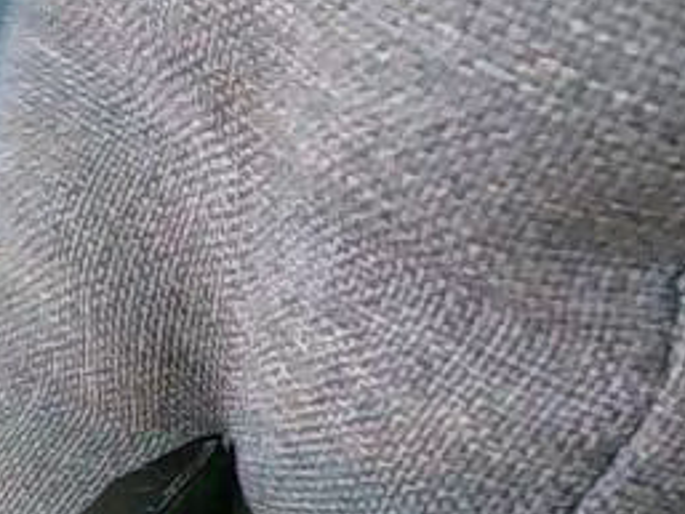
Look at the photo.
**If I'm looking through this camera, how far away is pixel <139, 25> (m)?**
That's 0.095 m.

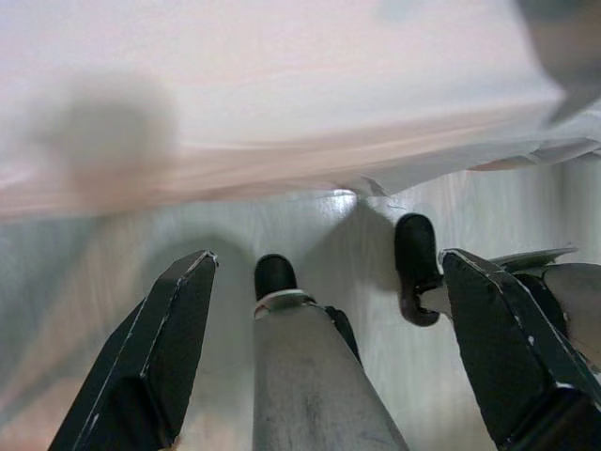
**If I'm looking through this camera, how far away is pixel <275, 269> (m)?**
That's 0.610 m.

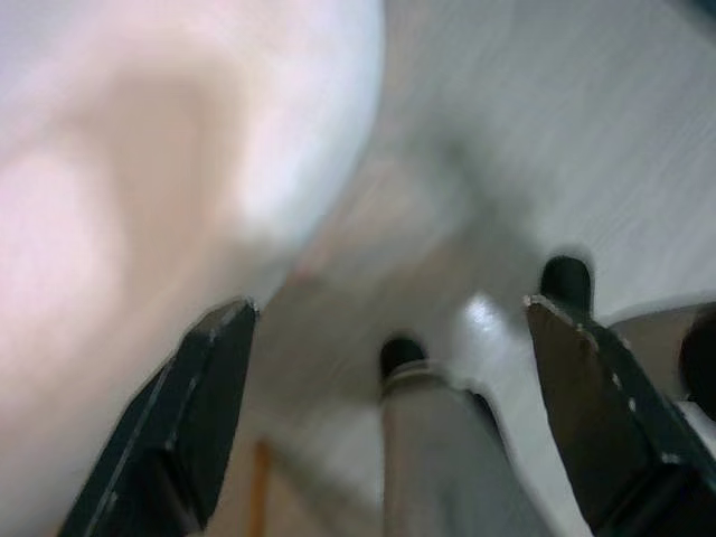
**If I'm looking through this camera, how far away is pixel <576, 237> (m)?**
That's 0.625 m.

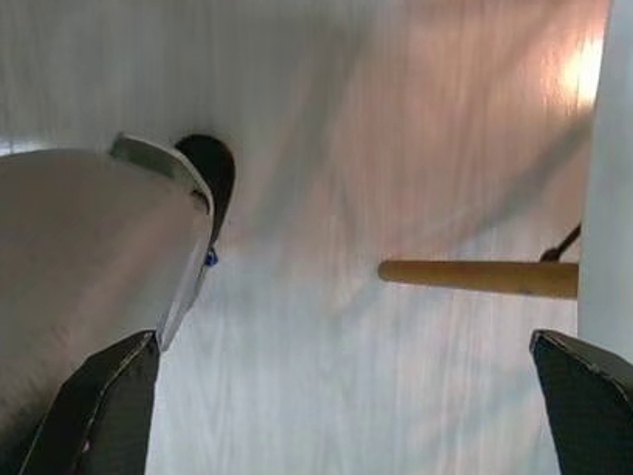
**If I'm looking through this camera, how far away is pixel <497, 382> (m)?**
That's 0.709 m.

